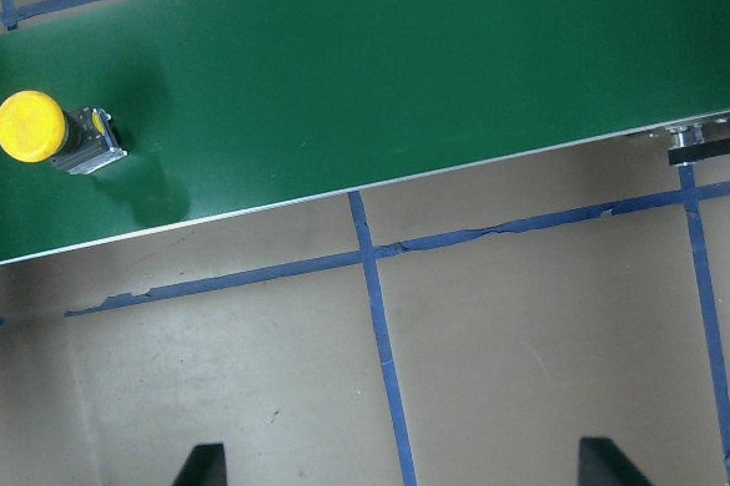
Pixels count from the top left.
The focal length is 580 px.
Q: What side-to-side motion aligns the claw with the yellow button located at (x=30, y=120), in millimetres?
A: 189 millimetres to the left
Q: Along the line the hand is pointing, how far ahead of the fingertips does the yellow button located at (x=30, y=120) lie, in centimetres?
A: 16.6 centimetres
